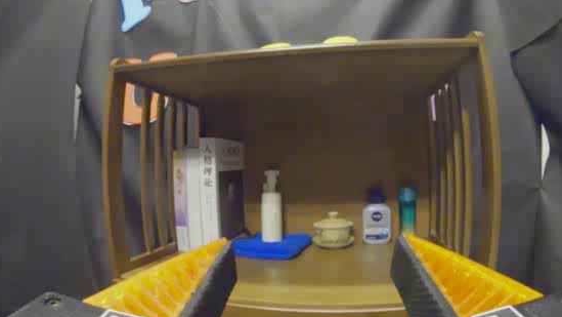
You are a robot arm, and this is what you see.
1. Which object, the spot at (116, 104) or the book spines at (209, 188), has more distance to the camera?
The book spines at (209, 188)
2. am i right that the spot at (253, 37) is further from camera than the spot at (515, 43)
Yes
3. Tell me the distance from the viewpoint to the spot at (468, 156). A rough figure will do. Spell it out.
Forty-three centimetres
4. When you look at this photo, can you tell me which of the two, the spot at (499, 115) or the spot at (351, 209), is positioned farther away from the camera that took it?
The spot at (499, 115)
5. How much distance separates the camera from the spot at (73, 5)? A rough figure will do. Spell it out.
One hundred ten centimetres
